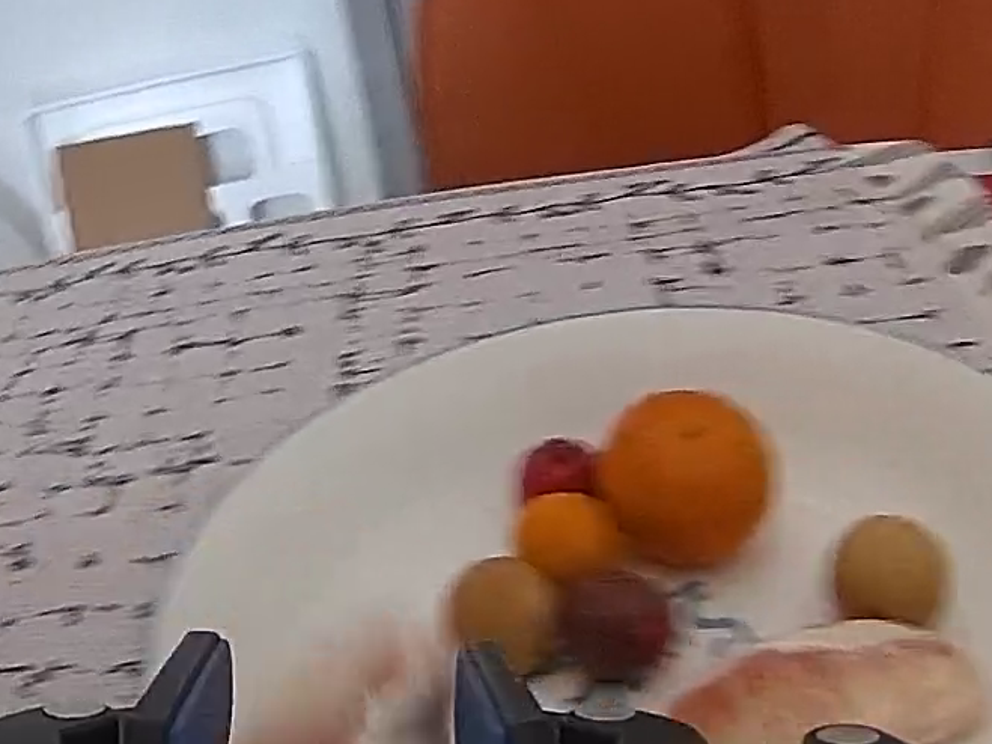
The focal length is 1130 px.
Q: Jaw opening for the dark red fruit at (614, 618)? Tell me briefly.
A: The dark red fruit at (614, 618): about 2.3cm.
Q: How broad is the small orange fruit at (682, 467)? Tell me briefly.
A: Approximately 3.8cm.
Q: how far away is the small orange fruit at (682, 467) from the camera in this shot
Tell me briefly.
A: It's roughly 23.3cm from the lens.
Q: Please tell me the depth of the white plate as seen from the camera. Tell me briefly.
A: Maybe 26.6cm.
